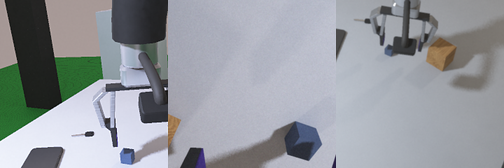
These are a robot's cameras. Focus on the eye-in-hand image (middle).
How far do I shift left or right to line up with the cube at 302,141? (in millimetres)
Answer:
right 26 mm
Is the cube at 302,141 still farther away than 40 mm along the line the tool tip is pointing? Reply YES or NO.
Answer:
NO
